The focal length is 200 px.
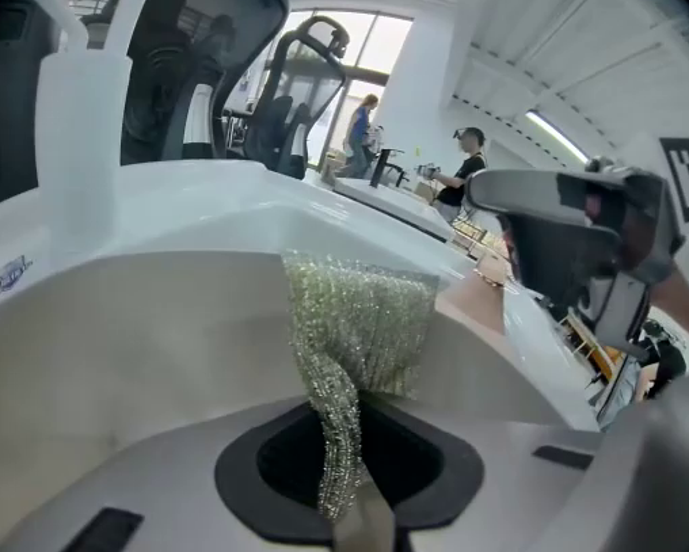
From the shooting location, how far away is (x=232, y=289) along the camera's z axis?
0.121 m

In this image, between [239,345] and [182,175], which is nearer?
[239,345]

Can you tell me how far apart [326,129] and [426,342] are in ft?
17.113

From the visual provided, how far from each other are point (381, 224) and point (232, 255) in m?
0.191

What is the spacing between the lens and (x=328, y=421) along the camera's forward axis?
0.074 meters

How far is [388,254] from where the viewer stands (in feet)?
0.750

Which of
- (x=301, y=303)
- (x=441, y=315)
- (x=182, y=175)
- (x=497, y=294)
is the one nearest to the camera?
(x=301, y=303)

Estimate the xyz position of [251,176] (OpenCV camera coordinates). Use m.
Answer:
(-0.128, -0.140, 0.260)

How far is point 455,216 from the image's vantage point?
1744 mm

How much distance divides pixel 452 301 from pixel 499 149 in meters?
4.894

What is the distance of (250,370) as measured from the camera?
0.121m

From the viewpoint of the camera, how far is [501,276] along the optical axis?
170 mm

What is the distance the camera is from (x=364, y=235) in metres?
0.237

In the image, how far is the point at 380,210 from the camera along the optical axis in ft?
2.045

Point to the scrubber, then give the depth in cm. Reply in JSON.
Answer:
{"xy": [366, 323], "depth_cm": 9.7}

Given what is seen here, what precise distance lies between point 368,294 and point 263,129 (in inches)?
39.58

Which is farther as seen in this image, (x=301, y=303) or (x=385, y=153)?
(x=385, y=153)

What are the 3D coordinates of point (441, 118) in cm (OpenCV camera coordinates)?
(179.5, -299.3, 318.0)
